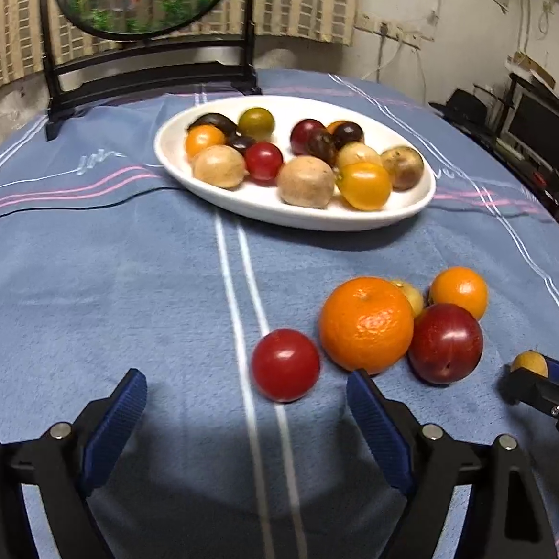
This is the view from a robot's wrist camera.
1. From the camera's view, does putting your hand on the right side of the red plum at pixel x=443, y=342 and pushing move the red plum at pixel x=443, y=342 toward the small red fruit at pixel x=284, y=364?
yes
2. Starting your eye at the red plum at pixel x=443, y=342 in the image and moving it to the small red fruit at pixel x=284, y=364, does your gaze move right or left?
left
